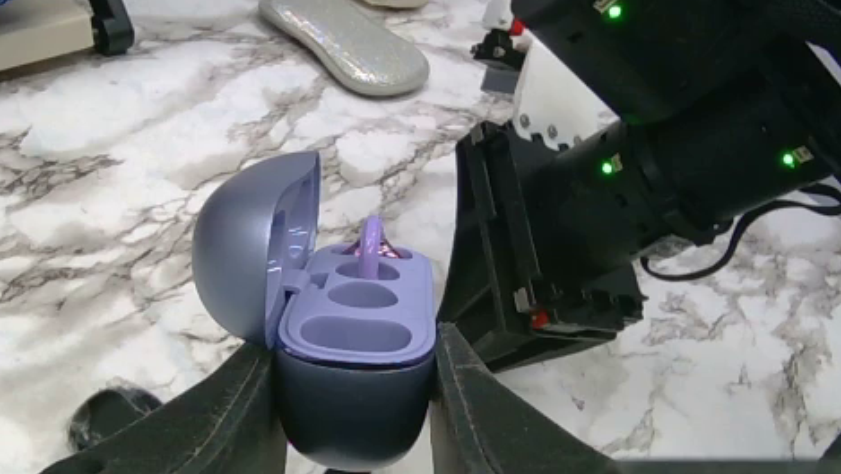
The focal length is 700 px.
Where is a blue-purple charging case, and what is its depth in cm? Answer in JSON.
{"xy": [352, 338], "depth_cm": 12.1}
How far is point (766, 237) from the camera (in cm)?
57.9
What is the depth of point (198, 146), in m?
0.449
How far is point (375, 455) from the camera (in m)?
0.119
